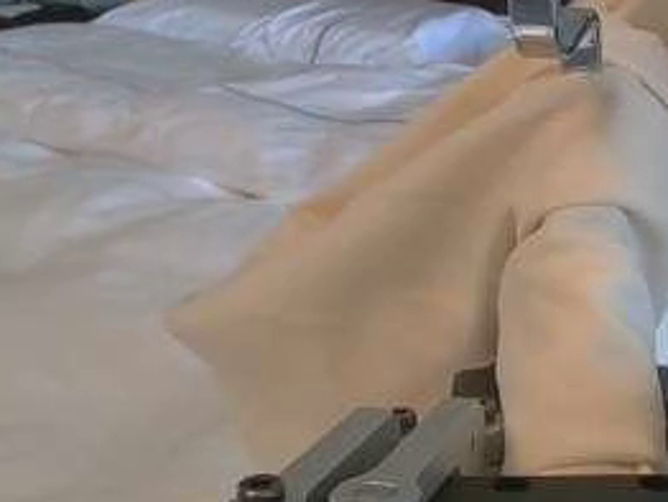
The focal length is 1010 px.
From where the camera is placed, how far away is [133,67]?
1565 mm

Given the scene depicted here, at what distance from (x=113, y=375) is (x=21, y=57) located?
0.920m

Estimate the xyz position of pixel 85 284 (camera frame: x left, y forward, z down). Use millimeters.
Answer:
(216, 952, 27)

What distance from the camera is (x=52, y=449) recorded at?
0.736 m

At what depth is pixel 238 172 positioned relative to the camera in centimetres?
119.4

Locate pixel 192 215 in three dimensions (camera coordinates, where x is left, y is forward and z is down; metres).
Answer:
(0.144, 1.094, -0.040)

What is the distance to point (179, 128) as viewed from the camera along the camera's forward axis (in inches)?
50.43

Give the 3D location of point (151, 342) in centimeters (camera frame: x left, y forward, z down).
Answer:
(14.3, 85.9, 7.2)

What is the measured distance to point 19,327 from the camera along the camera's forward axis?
880mm

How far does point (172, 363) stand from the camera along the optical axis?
32.70 inches

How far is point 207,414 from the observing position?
2.505ft

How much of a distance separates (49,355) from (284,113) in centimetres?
54.5

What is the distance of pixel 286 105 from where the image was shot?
1.323 meters

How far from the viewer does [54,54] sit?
164.0 centimetres
